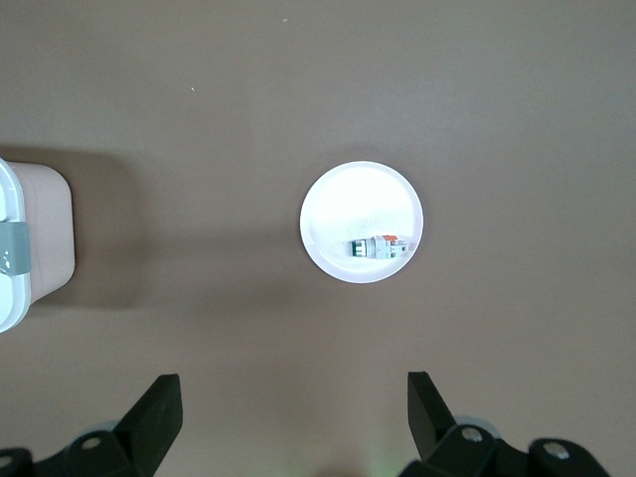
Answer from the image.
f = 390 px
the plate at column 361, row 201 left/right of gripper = right
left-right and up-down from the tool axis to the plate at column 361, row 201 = right 7.7cm, up 6.9cm
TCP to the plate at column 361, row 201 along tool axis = 43.0cm
